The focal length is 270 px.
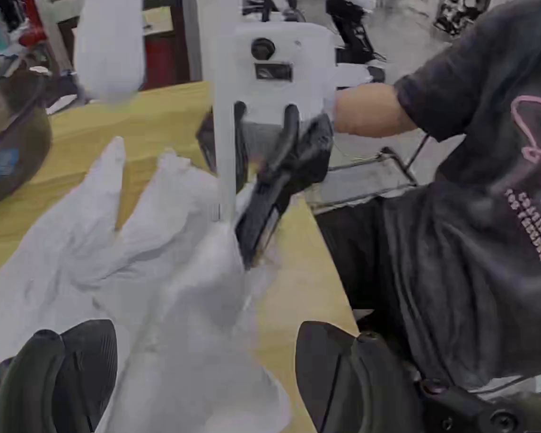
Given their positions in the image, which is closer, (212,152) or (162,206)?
(212,152)

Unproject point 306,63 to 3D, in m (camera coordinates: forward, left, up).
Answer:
(0.149, -0.026, 0.093)

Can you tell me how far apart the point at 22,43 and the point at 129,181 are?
122.7 cm

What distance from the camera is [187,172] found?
1.433 ft

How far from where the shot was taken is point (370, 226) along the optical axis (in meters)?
0.451

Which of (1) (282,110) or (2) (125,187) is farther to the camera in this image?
(2) (125,187)

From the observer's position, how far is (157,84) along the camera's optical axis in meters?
1.168

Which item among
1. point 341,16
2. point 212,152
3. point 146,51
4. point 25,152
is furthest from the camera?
point 341,16

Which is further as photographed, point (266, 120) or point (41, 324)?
point (41, 324)

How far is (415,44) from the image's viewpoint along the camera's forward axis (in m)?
3.399

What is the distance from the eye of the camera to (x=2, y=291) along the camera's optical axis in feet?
0.828

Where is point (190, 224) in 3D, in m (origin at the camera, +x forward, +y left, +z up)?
(0.380, 0.116, -0.012)

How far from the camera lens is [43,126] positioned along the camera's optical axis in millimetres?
396

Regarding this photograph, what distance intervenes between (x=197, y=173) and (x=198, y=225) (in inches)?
4.20

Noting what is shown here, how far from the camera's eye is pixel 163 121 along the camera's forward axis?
0.518 m

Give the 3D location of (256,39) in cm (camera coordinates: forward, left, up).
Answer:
(13.6, 0.3, 10.3)

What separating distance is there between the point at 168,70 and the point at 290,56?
1.271 meters

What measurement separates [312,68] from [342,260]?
336 mm

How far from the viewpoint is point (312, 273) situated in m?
0.373

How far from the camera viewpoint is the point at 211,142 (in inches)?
6.48

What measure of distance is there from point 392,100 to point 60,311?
568 mm

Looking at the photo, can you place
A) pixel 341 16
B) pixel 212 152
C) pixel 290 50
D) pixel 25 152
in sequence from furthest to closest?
1. pixel 341 16
2. pixel 25 152
3. pixel 212 152
4. pixel 290 50

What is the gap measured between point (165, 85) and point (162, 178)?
1044 mm
